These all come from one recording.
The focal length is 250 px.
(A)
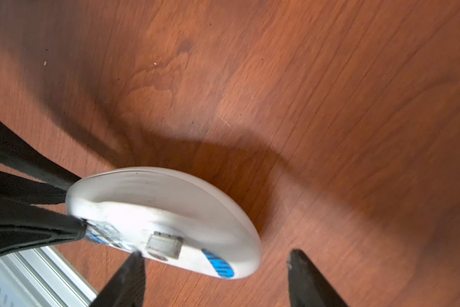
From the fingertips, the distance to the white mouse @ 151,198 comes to 4.6 centimeters.
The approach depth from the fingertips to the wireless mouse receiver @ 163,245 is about 2.0 centimeters.
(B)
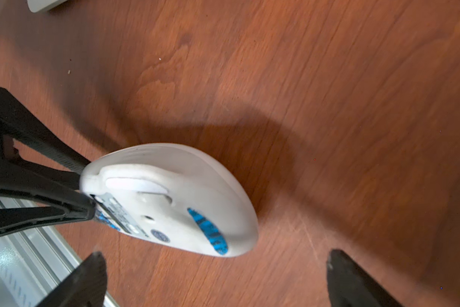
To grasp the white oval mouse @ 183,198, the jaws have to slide left.
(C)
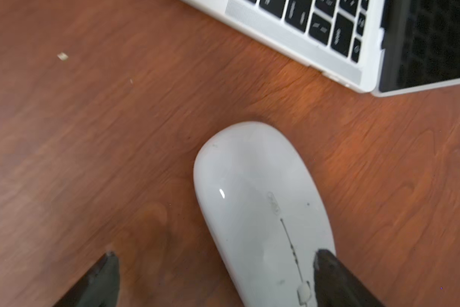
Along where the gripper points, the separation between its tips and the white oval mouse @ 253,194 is 3.5 centimeters.
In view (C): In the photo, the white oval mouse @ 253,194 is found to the right of the gripper.
